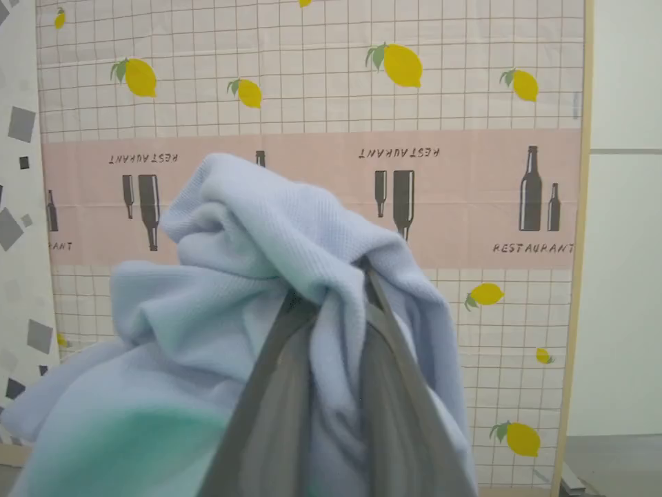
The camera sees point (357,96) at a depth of 71.2 centimetres.
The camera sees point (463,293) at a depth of 77.3 centimetres.
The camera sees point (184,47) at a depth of 70.6 centimetres.
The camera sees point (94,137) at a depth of 75.0 centimetres.
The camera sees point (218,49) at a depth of 70.4 centimetres.
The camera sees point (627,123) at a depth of 84.5 centimetres.
